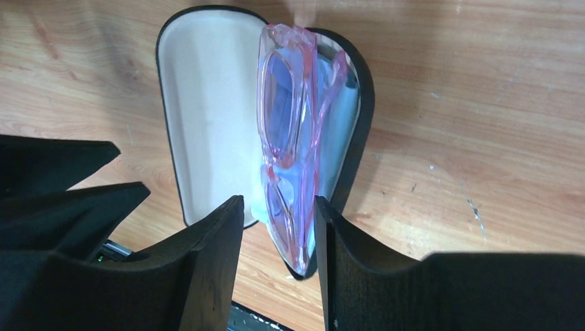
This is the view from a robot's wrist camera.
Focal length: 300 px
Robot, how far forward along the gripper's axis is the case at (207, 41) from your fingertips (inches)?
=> Around 2.2 in
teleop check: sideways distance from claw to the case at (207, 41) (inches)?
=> Left 1.3 in
